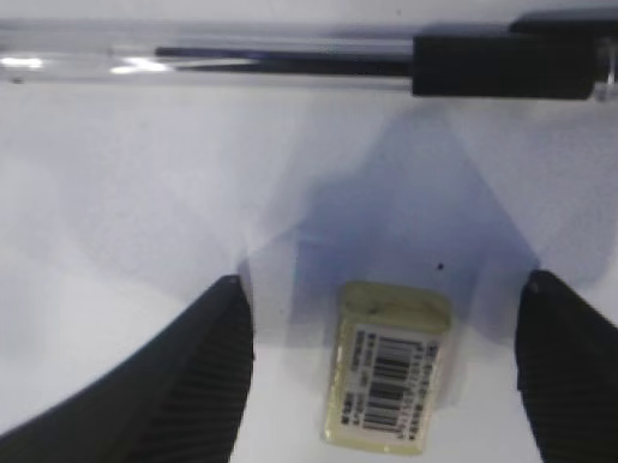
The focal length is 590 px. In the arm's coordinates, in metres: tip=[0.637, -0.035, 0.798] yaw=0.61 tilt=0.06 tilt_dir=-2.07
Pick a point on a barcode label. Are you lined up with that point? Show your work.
Barcode label: at (388, 367)
Where the gripper would land: (380, 289)
Error right in the image ≈ 0.002 m
Error up in the image ≈ -0.010 m
Image right, in the arm's axes = (cos(yaw), sin(yaw)) = (cos(0.61), sin(0.61)) = (0.820, 0.573)
Image up, in the arm's axes = (-sin(yaw), cos(yaw)) = (-0.573, 0.820)
Move = error right * image right + error up * image up = 0.002 * (0.820, 0.573) + (-0.010) * (-0.573, 0.820) = (0.007, -0.007) m
New position = tip + move = (0.637, -0.035) + (0.007, -0.007) = (0.644, -0.042) m
Distance to move = sqrt(0.007^2 + (-0.007)^2) = 0.010 m
Lined up (within 0.02 m)? 0.010 < 0.02, so yes
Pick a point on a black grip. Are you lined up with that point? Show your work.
Black grip: at (504, 66)
Where the gripper would land: (380, 289)
Error right in the image ≈ 0.020 m
Error up in the image ≈ 0.048 m
Image right, in the arm's axes = (cos(yaw), sin(yaw)) = (cos(0.61), sin(0.61)) = (0.820, 0.573)
Image up, in the arm's axes = (-sin(yaw), cos(yaw)) = (-0.573, 0.820)
Move = error right * image right + error up * image up = 0.020 * (0.820, 0.573) + 0.048 * (-0.573, 0.820) = (-0.011, 0.051) m
New position = tip + move = (0.637, -0.035) + (-0.011, 0.051) = (0.626, 0.016) m
Distance to move = sqrt((-0.011)^2 + 0.051^2) = 0.052 m
Lined up (within 0.02 m)? 0.052 >= 0.02, so no
